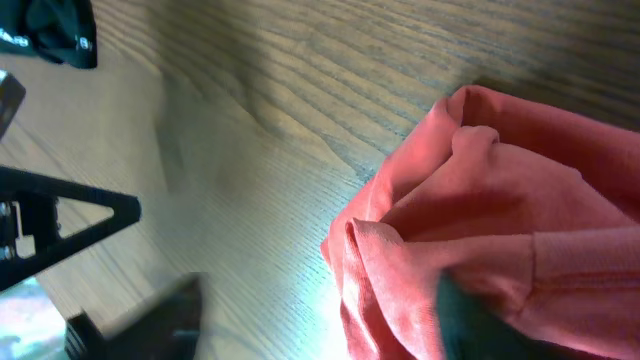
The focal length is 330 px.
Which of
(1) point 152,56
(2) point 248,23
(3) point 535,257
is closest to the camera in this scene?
(3) point 535,257

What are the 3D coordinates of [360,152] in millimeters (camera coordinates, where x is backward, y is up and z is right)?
(-211, 17, 28)

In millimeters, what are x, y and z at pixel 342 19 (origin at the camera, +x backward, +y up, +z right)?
(-206, 101, 16)

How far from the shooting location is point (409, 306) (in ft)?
0.343

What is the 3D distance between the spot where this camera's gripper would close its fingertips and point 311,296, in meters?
0.161

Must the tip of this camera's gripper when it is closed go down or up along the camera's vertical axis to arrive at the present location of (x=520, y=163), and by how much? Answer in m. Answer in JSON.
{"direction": "up", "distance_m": 0.040}

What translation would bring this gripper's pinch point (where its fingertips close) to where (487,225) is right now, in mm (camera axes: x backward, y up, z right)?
(-21, 18, 61)

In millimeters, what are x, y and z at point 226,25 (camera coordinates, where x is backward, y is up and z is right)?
(-260, 123, -73)

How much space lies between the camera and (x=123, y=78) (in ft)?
1.142

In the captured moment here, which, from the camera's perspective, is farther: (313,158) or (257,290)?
(257,290)

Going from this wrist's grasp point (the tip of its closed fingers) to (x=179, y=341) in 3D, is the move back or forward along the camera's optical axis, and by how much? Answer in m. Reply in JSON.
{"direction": "back", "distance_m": 0.024}

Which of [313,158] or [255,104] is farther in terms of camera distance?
[255,104]

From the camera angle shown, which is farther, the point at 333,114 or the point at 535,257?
the point at 333,114

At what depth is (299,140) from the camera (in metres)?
0.235

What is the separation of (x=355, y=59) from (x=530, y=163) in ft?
0.411

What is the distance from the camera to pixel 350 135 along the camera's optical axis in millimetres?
213

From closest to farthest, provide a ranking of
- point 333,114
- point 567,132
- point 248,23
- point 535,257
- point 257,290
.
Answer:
point 535,257, point 567,132, point 333,114, point 248,23, point 257,290

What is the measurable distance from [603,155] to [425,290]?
103 millimetres

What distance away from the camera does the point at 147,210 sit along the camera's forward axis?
1.157 feet

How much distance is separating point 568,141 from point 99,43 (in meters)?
0.444

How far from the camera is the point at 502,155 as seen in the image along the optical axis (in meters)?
0.118

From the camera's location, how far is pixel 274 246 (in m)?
0.260

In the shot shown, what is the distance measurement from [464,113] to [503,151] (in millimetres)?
46

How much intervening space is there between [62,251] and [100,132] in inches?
10.22

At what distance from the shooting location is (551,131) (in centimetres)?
14.3

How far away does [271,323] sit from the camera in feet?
0.895

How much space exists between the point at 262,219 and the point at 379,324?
150mm
